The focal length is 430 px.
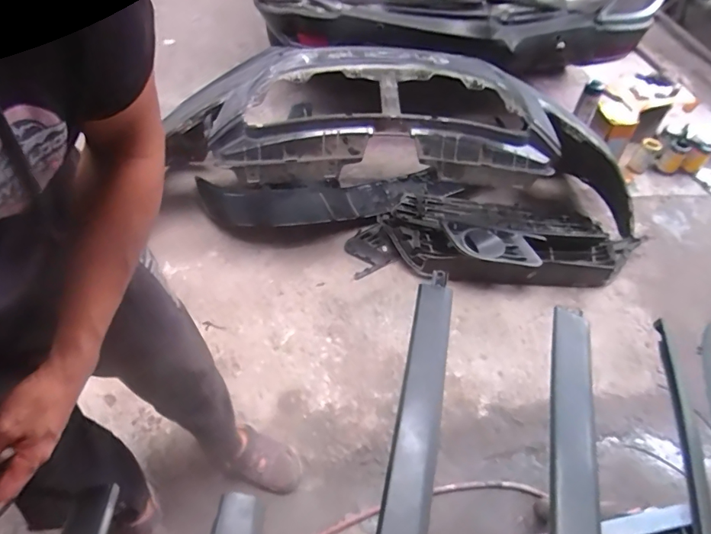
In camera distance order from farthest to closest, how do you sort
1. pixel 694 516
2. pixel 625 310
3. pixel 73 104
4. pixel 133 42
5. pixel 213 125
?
pixel 213 125 > pixel 625 310 > pixel 694 516 > pixel 133 42 > pixel 73 104

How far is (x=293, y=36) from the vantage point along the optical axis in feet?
5.365

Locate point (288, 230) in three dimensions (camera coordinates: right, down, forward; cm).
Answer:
(-23.2, -12.6, 151.2)

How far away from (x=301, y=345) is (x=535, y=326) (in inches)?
29.30

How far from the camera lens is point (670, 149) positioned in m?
1.710

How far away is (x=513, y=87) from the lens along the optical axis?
127.6cm

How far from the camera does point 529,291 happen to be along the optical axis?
1.424 metres

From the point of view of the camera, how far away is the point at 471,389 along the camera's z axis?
1238mm

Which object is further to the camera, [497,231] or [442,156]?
[497,231]

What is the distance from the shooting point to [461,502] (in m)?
1.067

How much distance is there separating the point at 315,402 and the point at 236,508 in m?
0.603

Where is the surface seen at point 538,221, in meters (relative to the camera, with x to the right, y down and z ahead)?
(0.659, -0.163, 1.562)

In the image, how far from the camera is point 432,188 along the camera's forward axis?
156.6cm

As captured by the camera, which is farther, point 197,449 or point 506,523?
point 197,449

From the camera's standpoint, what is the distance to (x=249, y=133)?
3.915ft

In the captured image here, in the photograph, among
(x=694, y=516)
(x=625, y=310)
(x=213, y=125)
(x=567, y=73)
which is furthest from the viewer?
(x=567, y=73)

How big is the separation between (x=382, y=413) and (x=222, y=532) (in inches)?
25.75

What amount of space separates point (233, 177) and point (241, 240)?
24.8cm

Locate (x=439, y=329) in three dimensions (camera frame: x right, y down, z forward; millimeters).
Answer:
(160, 121, 834)

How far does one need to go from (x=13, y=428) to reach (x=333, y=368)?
0.909m

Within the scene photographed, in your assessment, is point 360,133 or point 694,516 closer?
point 694,516

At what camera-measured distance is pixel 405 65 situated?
4.195ft

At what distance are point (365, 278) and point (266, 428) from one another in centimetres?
55.2
